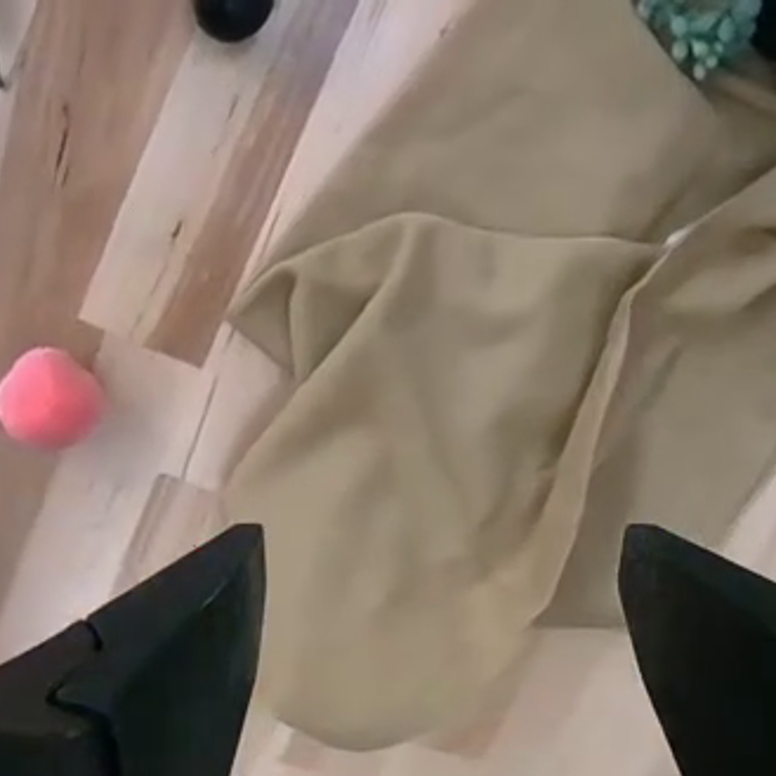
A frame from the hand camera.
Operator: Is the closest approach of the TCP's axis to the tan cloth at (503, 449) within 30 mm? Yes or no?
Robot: No.
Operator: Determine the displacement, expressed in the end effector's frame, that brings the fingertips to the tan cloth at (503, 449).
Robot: 31 mm right, then 47 mm down, then 167 mm forward.
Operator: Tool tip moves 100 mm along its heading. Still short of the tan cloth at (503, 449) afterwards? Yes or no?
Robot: Yes.
